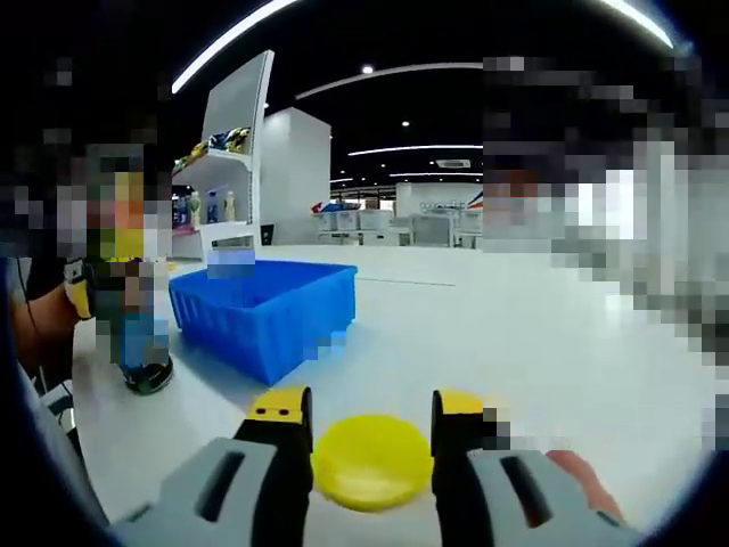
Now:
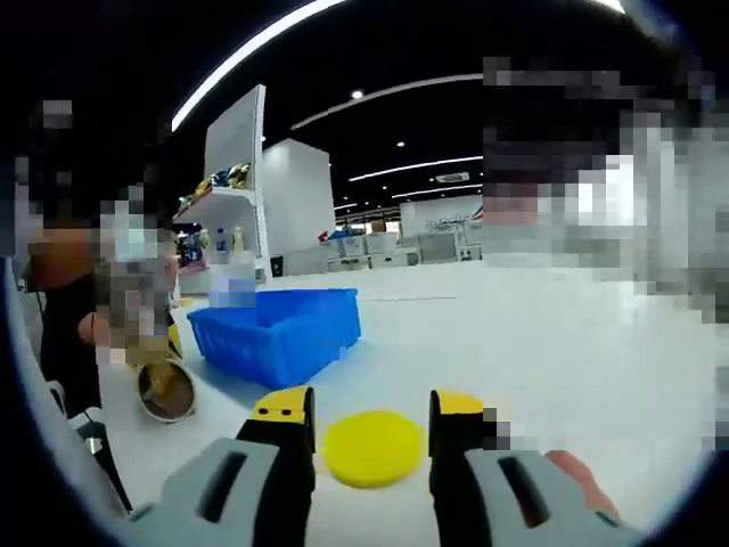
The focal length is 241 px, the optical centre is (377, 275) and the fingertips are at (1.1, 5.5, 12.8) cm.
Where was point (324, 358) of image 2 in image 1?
[315, 342]
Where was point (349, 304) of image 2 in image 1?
[346, 283]
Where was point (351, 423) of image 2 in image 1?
[351, 428]
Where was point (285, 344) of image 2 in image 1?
[273, 325]
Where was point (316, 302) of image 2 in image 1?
[310, 279]
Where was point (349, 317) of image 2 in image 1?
[345, 297]
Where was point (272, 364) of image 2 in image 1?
[257, 345]
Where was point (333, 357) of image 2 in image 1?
[325, 342]
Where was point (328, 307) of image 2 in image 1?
[324, 285]
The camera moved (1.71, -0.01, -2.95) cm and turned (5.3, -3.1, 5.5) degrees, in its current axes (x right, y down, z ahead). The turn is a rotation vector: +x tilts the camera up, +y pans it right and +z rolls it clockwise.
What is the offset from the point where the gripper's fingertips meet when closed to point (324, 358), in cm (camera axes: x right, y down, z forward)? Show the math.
Match in image 1: (315, 342)
Lens distortion: too large to triangulate
Depth by eye ≈ 26.1 cm
Right of the camera ≈ -6.2 cm
Down from the camera ≈ 9.5 cm
Offset = (right, down, depth) - fingertips = (-6.2, 9.5, 26.1) - (1.1, 5.5, 12.8) = (-7.3, 4.0, 13.3) cm
Between the fingers? no
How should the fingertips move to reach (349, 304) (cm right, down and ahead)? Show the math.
Match in image 1: (346, 283)
Lens distortion: small
Without the rotation = (346, 283) rotated by (-5.3, 3.1, -5.5) degrees = (361, 308)
Parallax in x = 361 - 349 = 12 px
Pixels from centre = 361 - 377 = -16 px
Depth = (focal length · move right - pixels from centre · move ahead) / parallax = (241 · 1.71 - (-16) · (-2.95)) / 12 = (412.11 - 47.2) / 12 = 364.91 / 12 = 30.4 cm
Right of the camera ≈ -3.7 cm
Down from the camera ≈ 3.7 cm
Offset = (right, down, depth) - fingertips = (-3.7, 3.7, 30.4) - (1.1, 5.5, 12.8) = (-4.8, -1.8, 17.6) cm
Between the fingers? no
